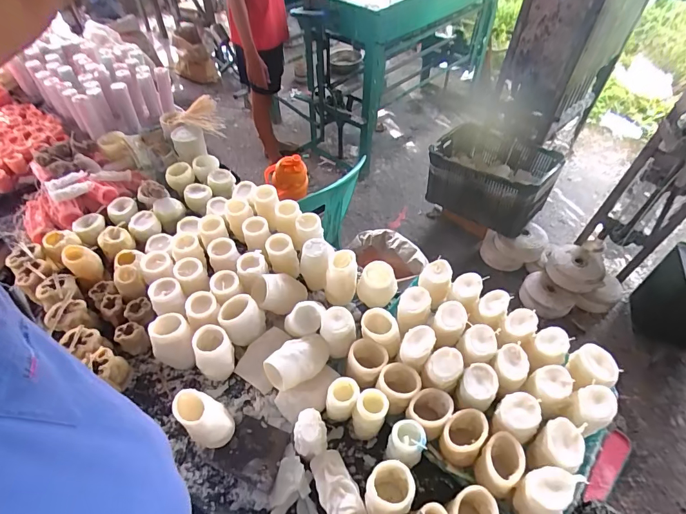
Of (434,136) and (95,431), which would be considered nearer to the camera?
(95,431)

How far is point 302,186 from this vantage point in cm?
129.4

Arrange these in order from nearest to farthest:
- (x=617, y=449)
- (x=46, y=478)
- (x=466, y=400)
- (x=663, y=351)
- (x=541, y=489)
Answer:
(x=46, y=478), (x=541, y=489), (x=466, y=400), (x=617, y=449), (x=663, y=351)

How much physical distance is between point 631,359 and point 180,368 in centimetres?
158.8

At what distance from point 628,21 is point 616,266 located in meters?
1.21

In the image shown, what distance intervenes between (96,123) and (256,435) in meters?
1.00

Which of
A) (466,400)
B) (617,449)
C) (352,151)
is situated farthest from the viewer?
(352,151)

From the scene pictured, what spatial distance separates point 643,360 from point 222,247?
1582mm

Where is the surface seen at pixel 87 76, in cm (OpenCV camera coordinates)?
(-77.6, -54.7, 118.1)

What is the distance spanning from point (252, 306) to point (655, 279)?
1.68 m

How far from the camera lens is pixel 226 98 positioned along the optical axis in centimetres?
249.6

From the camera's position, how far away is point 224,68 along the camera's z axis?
2.34m

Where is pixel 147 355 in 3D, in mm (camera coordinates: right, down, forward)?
(-393, 199, 784)

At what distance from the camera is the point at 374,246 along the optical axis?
48.47 inches

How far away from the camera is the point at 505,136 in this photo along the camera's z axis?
176.1 cm

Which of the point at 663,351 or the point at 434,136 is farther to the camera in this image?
the point at 434,136

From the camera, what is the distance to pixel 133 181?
1.02 metres

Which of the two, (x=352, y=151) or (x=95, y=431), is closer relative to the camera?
(x=95, y=431)

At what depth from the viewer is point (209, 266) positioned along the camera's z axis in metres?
0.86

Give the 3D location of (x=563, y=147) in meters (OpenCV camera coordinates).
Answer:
(1.336, -0.661, 2.353)

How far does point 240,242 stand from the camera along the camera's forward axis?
96.7 cm

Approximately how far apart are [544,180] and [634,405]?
0.88 metres

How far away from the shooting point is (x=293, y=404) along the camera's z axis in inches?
26.93
